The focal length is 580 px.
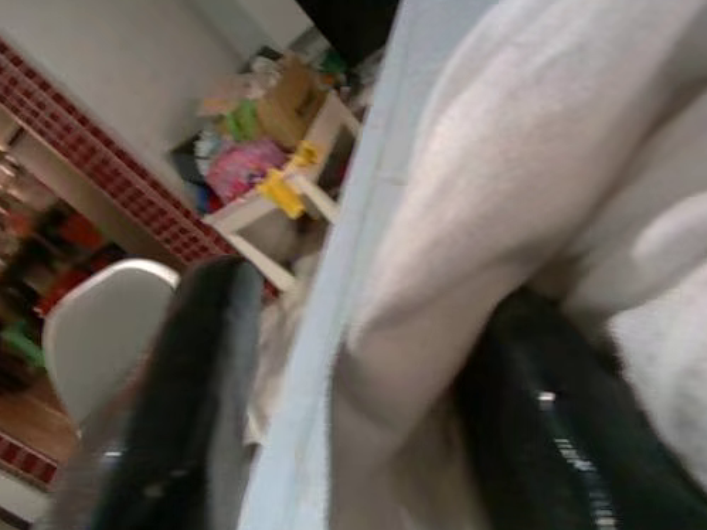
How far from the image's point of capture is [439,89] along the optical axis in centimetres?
9.5

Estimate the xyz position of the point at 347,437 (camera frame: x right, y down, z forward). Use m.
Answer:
(-0.001, 0.024, 0.081)

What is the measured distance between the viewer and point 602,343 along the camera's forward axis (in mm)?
73

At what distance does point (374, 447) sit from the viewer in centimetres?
8.1

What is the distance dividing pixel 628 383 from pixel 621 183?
29 millimetres

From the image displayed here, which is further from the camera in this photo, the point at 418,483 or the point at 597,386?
the point at 418,483

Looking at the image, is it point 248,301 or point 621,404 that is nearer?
point 621,404

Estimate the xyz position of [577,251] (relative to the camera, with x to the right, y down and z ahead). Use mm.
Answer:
(30, -2, 79)

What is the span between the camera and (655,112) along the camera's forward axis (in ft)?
0.248

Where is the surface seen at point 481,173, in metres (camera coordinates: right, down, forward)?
(0.016, -0.012, 0.074)

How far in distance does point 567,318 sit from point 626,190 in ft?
0.065

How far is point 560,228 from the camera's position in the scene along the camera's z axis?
0.076 metres

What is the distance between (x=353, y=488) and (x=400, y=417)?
1.3cm

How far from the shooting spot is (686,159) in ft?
0.250

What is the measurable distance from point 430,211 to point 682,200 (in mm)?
32

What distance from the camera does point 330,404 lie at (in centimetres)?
8.2

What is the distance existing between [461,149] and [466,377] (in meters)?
0.031

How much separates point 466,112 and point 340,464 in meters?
0.052

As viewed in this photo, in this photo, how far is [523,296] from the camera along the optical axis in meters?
0.075

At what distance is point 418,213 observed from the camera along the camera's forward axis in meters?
0.079

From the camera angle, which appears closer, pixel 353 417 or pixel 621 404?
pixel 621 404
